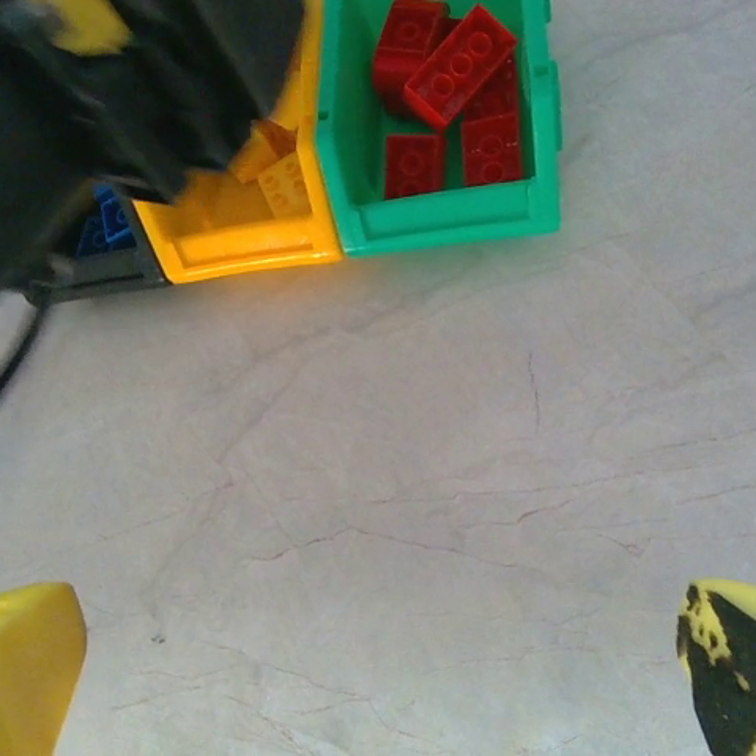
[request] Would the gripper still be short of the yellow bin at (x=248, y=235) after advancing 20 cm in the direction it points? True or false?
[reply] True.
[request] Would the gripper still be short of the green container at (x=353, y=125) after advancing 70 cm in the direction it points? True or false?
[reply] False.
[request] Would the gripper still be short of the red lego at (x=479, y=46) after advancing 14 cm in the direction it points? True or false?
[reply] True.
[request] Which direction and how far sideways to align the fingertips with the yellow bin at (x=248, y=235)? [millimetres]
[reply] Left: 75 mm.
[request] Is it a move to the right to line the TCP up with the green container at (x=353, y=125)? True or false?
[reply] False.
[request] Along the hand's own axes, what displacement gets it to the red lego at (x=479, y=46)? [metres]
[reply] Right: 0.060 m / up: 0.088 m / forward: 0.330 m.
